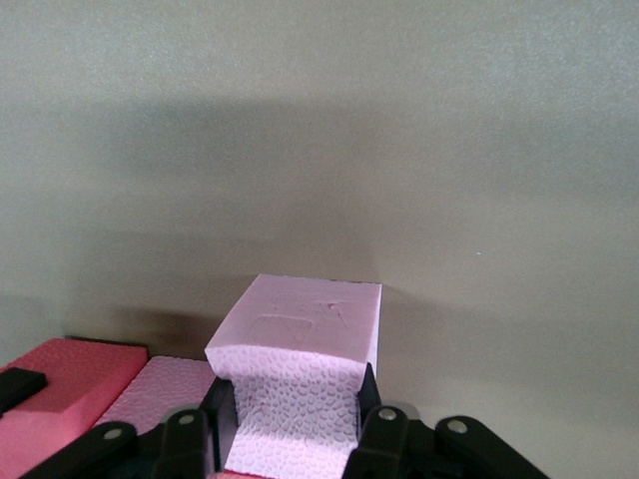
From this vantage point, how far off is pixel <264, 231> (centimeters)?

That's 17.9 cm.

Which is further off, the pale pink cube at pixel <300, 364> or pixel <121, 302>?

Pixel <121, 302>.

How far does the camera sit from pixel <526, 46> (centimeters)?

13.8 cm from the camera.

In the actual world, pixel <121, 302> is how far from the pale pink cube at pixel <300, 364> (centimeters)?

About 12.7 cm.

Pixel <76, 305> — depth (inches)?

Maybe 8.4 in.

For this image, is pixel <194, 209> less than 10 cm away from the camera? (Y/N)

N

